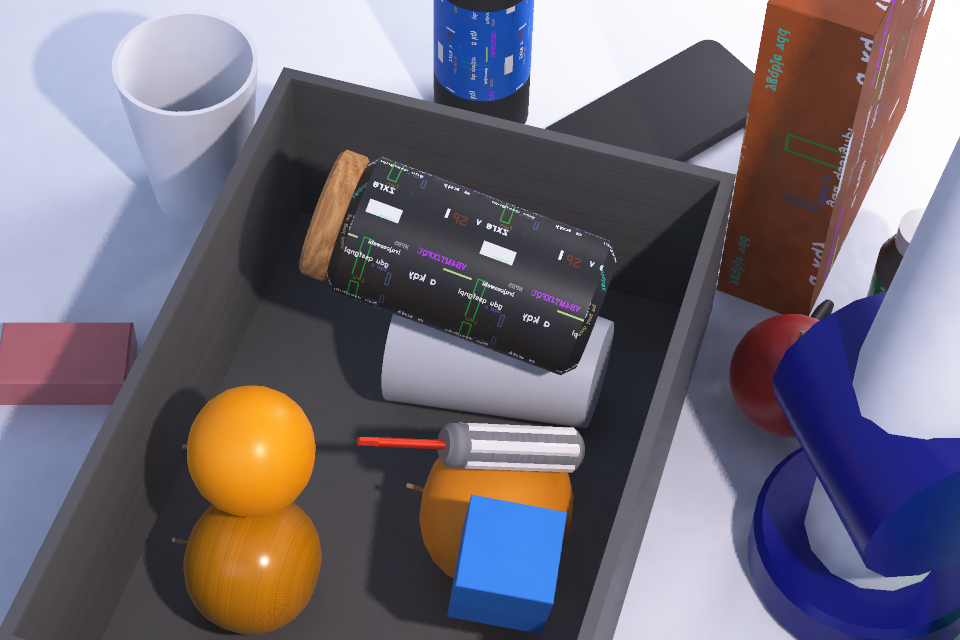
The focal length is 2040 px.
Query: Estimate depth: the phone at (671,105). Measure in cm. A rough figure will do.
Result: Roughly 128 centimeters.
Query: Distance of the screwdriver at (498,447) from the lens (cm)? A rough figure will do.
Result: Roughly 100 centimeters.
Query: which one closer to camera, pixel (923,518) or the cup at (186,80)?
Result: Pixel (923,518).
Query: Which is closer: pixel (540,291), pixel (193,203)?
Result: Pixel (540,291).
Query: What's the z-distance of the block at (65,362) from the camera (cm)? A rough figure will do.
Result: Roughly 114 centimeters.
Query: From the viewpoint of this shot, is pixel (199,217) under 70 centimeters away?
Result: No.
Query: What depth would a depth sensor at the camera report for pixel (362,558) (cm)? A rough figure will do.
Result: Roughly 109 centimeters.
